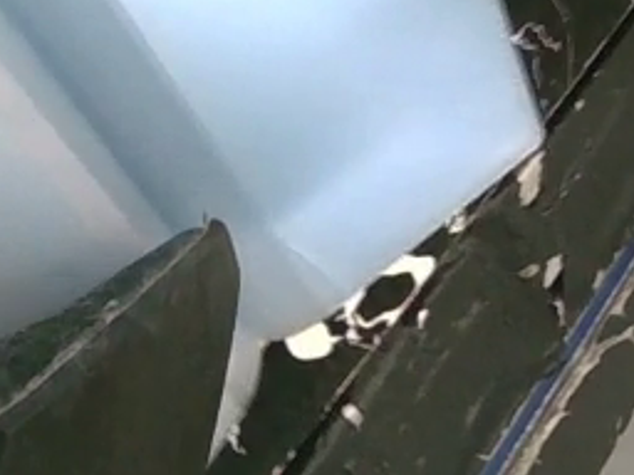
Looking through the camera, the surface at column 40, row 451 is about 9.0 cm away.
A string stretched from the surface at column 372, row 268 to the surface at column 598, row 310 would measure 13.5 cm.
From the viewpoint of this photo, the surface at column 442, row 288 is 24.4 cm away.
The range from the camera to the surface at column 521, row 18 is 23.3 cm.
